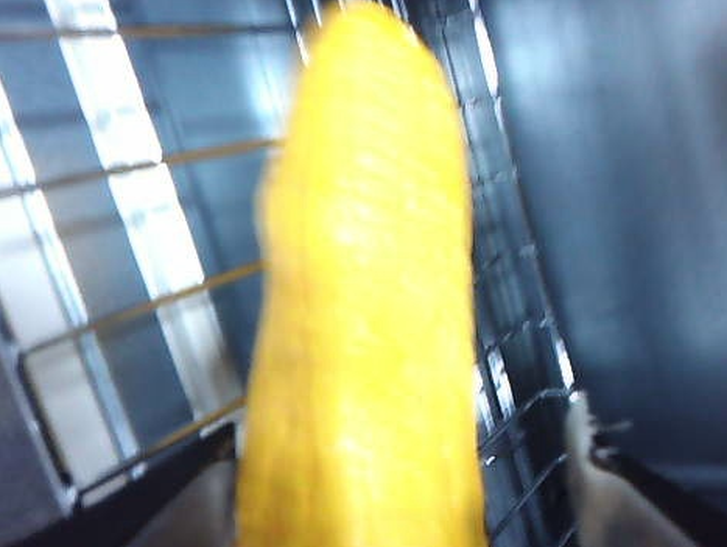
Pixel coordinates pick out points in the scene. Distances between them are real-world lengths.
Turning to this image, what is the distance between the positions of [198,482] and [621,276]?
16.9 centimetres

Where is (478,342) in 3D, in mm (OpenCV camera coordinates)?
(43, 26, 259)

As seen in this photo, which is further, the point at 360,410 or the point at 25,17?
the point at 25,17

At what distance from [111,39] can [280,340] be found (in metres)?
0.114

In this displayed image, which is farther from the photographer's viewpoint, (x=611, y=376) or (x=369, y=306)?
(x=611, y=376)

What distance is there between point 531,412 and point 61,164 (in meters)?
0.176

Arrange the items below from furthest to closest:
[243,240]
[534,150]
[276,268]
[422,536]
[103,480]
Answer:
[534,150] > [243,240] > [103,480] > [276,268] > [422,536]

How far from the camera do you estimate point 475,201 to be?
250 millimetres

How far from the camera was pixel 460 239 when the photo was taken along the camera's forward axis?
13.5 cm

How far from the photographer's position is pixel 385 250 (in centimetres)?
12.4

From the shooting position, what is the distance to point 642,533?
9.7 centimetres

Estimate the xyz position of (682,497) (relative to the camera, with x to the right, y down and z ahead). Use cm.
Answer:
(4.6, 3.2, 9.7)

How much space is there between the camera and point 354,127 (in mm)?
131

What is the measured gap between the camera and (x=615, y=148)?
220mm

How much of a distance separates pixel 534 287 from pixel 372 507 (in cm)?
15.8

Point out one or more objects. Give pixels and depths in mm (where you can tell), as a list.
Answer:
- chrome rack wires (134,310)
- corn (358,387): 114 mm

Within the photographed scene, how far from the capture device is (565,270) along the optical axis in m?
0.241

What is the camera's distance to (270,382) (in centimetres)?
11.9
